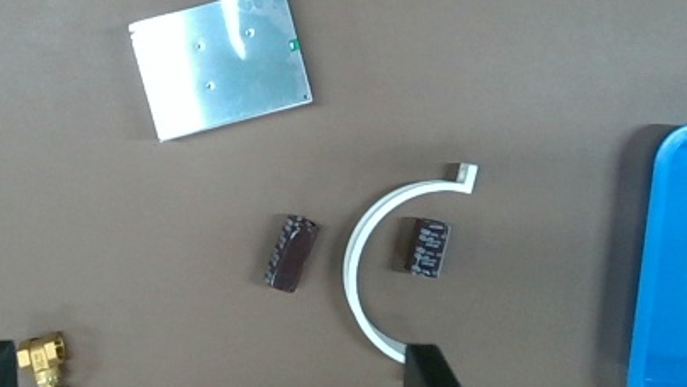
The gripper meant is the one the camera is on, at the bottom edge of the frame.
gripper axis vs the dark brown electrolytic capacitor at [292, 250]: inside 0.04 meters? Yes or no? No
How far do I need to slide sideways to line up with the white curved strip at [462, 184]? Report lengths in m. 0.190 meters right
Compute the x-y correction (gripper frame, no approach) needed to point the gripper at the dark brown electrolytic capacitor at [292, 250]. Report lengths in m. 0.045 meters right / 0.073 meters down
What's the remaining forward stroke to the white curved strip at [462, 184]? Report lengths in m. ~0.399 meters
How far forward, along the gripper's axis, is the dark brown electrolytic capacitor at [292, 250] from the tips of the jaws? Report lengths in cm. ~39.0 centimeters
